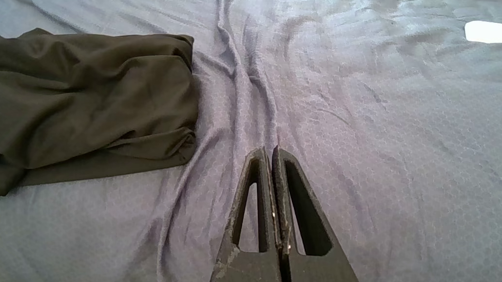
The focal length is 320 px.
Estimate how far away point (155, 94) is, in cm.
31.9
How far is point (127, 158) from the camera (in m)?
0.313
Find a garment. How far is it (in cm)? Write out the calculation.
Location: (56, 99)
Edge pixels: (54, 34), (67, 180)
Span in pixels = sqrt((67 - 54)^2 + (180 - 34)^2) = 147 px
True span ≈ 15.5 cm
Depth = focal length * true span / span in pixels = 320 * 15.5 / 147 = 33.7 cm
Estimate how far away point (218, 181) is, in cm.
30.4
